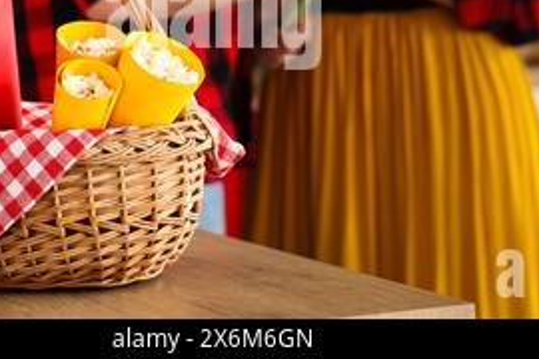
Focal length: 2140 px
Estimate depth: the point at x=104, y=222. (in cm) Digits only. 209
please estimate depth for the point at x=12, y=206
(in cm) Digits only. 206
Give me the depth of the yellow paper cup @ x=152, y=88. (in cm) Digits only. 210
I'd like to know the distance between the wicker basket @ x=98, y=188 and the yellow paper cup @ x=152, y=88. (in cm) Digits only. 11
